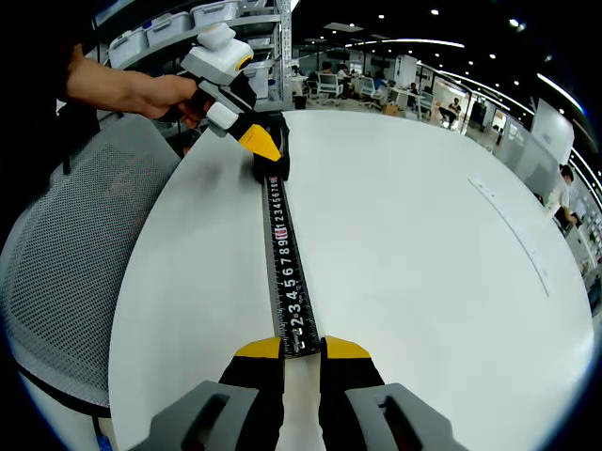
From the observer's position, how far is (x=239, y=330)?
13.1 centimetres

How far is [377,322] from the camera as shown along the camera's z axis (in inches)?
5.32

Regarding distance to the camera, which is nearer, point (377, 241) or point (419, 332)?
point (419, 332)

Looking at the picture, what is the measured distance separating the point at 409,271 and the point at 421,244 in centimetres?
4.1

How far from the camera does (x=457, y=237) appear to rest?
193 mm

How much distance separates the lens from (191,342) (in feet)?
0.393

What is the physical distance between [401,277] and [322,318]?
80mm

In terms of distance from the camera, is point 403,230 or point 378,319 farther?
point 403,230

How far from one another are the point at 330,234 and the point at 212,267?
0.116m

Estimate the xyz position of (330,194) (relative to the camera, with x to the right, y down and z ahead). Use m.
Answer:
(0.032, -0.054, 0.233)

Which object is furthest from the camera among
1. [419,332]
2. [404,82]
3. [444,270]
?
[404,82]

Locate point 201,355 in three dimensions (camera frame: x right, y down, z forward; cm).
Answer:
(-7.5, 8.5, 11.5)

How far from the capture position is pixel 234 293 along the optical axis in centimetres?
15.0

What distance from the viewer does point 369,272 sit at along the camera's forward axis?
16.5cm

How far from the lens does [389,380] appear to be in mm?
105

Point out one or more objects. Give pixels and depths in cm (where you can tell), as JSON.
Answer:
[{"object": "case", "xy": [281, 166], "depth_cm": 23.2}, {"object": "blade", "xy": [285, 268], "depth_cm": 15.0}, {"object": "grey mesh chair", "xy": [75, 235]}]

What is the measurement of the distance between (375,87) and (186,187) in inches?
203.11

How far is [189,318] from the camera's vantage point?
133 millimetres
